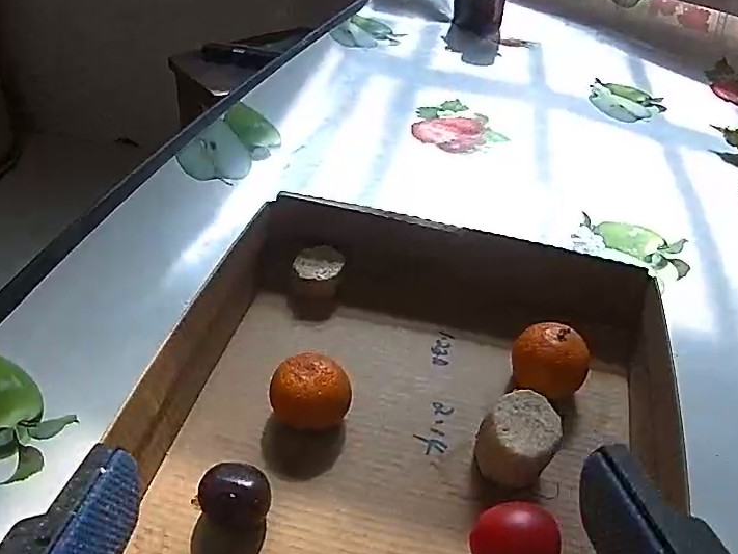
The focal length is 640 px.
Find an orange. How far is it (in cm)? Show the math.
Location: (308, 384)
Edges: (269, 391), (351, 391)
Size in pixels = 351 - 269 = 82 px
Real size ~ 3.3 cm
Distance = focal length * real size / size in pixels = 640 * 3.3 / 82 = 25.8 cm
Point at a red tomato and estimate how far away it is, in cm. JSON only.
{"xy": [516, 538], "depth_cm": 20.1}
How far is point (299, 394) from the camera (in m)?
0.25
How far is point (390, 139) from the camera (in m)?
0.46
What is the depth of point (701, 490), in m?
0.24
